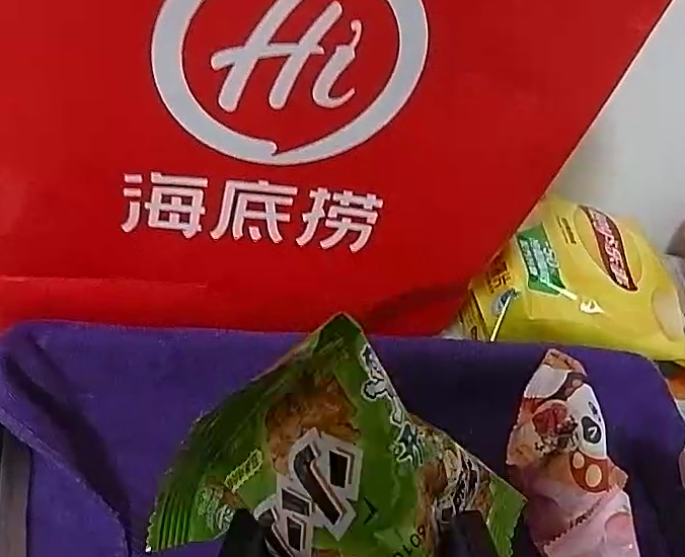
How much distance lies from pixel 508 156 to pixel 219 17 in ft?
0.381

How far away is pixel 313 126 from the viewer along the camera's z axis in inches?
8.02

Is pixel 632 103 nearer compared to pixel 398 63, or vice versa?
pixel 398 63

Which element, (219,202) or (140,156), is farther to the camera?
(219,202)

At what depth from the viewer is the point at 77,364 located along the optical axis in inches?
9.06

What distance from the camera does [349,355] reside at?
115 millimetres

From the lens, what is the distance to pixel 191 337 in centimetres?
24.5

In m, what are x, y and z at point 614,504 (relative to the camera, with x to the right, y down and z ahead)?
(0.118, 0.095, 0.239)

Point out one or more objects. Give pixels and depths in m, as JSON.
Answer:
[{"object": "green snack packet", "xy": [337, 476], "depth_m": 0.105}]

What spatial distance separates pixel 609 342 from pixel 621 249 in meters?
0.075

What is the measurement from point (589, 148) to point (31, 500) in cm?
40.2

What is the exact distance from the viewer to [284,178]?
21.8cm

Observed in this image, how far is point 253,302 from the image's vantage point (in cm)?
25.9

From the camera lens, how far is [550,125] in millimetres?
215

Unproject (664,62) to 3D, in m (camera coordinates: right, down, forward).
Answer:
(0.217, -0.156, 0.371)

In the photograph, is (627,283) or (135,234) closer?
(135,234)

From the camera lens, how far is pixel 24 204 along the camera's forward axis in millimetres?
200

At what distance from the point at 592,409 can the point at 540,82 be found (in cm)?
14.1
